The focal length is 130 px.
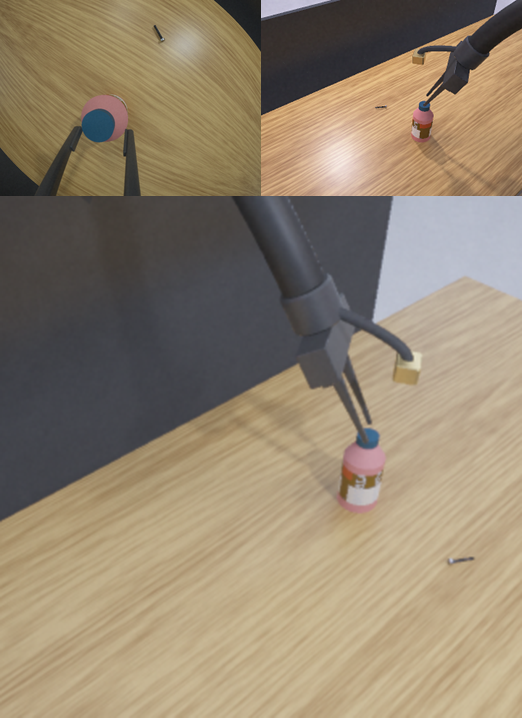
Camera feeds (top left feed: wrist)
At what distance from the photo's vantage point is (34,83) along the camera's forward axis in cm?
22.1

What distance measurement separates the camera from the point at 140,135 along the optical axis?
0.231 metres

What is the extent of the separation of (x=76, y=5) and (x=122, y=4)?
0.327ft

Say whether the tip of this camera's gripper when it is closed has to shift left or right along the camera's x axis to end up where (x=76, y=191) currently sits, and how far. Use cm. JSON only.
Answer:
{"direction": "left", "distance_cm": 10.4}

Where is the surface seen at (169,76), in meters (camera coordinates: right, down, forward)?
(0.072, -0.039, 0.229)

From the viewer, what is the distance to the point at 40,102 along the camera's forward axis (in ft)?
0.731

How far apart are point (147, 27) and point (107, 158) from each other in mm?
263

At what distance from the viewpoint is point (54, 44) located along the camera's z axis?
0.220m

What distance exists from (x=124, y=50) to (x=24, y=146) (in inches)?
12.25

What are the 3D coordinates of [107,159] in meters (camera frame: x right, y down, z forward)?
(-0.044, 0.119, 0.231)

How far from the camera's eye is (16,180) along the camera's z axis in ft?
1.022

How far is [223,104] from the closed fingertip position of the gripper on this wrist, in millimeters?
260

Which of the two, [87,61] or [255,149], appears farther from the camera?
[255,149]

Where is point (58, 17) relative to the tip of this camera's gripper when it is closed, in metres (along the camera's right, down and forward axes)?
(-0.135, -0.201, 0.113)

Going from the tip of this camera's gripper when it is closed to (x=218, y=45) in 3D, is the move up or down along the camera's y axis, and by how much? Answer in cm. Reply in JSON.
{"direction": "up", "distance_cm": 14.4}

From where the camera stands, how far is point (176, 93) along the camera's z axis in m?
0.231

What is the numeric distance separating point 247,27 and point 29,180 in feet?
3.582

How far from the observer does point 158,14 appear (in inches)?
8.84

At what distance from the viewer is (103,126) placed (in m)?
0.112

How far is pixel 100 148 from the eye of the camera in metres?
0.230

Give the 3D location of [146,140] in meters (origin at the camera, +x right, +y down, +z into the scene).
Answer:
(0.030, 0.077, 0.232)

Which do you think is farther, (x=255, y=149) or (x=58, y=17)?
(x=255, y=149)

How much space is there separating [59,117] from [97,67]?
0.122 m

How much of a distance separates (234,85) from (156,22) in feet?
0.737
